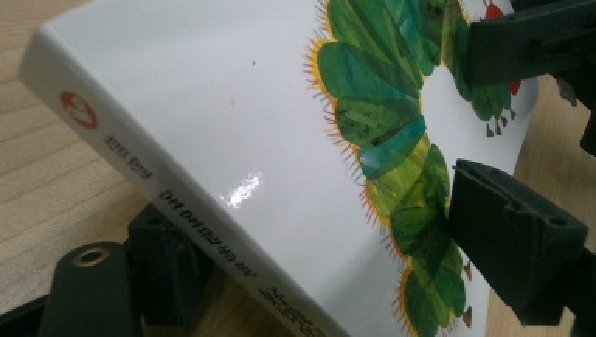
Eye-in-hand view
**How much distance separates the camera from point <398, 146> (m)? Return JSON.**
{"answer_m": 0.08}

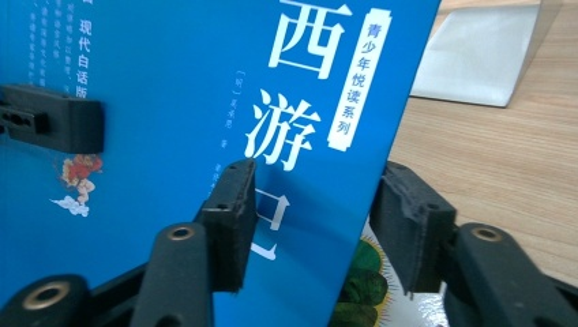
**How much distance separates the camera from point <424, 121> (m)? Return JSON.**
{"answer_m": 0.22}

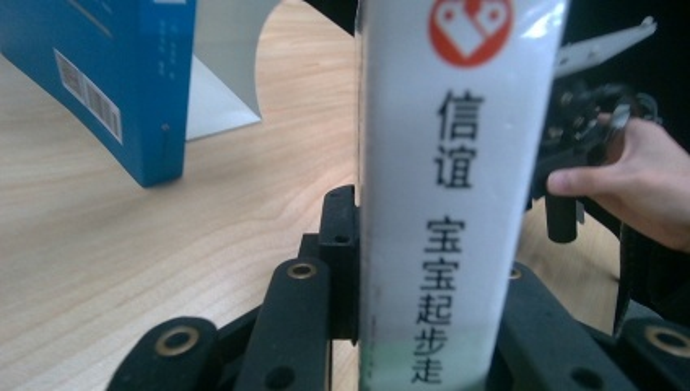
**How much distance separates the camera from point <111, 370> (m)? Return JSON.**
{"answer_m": 0.16}

